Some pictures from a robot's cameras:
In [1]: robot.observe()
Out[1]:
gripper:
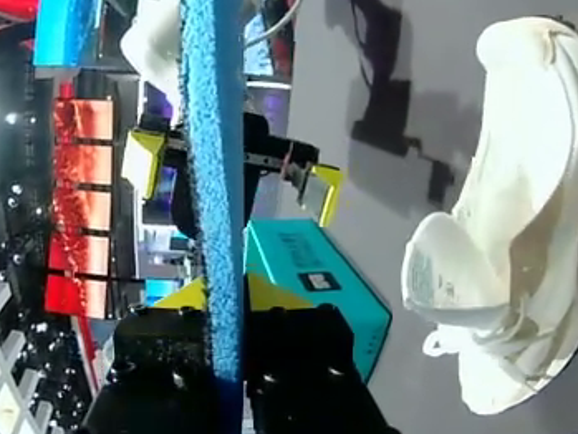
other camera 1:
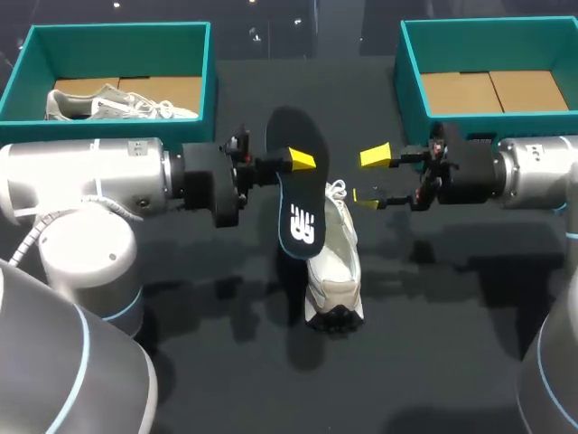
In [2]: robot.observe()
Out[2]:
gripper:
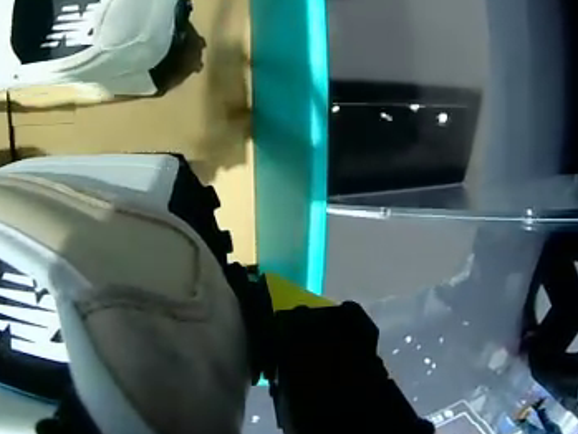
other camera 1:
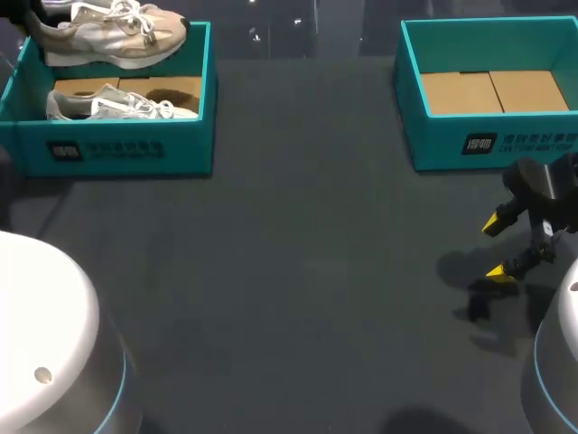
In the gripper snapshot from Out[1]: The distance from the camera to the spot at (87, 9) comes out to 167 centimetres.
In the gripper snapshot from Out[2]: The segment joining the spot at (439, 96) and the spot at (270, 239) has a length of 23 centimetres.
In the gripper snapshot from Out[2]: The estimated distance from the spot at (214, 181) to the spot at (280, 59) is 13 centimetres.
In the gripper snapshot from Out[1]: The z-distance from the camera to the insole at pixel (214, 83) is 5 centimetres.
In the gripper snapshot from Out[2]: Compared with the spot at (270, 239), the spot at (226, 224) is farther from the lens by 4 centimetres.
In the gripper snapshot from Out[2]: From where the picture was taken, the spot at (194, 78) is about 25 centimetres away.
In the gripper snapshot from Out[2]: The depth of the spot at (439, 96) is 32 centimetres.
